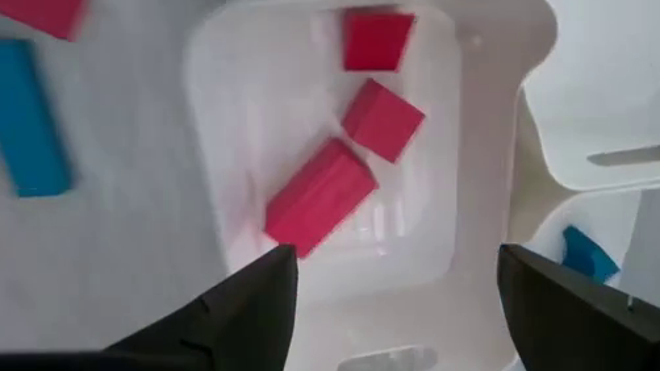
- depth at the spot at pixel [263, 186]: 24.7 cm
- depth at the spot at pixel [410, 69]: 23.2 cm
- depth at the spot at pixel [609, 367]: 6.4 cm
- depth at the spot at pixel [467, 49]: 22.7 cm
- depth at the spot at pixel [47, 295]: 26.4 cm
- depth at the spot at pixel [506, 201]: 21.1 cm
